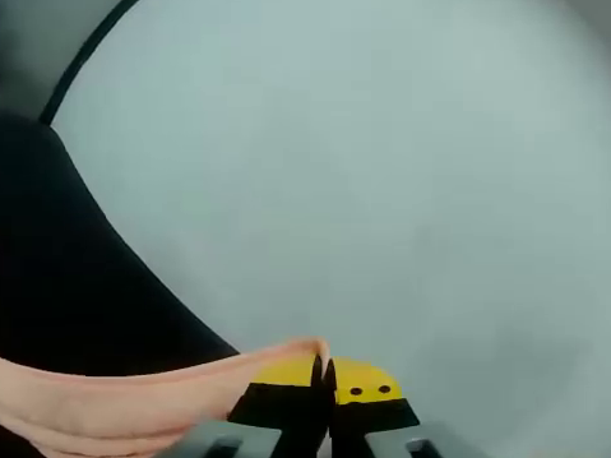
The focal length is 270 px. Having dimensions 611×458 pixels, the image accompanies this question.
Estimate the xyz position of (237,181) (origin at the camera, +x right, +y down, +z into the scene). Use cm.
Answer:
(-13.8, -9.5, 53.1)

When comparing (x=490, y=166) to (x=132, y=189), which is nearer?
(x=490, y=166)

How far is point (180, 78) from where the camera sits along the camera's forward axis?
1.803 feet

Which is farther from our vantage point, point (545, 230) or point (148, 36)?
point (148, 36)

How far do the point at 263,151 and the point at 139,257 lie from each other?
0.395 m

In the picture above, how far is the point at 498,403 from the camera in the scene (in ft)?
1.457

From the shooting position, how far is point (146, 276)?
0.526m

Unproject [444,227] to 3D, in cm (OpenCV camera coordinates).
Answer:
(26.8, -0.3, 47.4)

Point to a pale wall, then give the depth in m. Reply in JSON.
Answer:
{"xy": [408, 156], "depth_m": 0.483}

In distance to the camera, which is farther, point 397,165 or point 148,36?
point 148,36

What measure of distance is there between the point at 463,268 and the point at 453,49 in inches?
20.07

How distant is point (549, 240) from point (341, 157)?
517 mm

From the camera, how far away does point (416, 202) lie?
482 mm

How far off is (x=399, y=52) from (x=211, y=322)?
0.728 m

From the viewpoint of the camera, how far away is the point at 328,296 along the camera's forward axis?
51.0 cm

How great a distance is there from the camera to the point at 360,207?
498 millimetres

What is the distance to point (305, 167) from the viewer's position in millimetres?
512

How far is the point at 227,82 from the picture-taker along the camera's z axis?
532mm
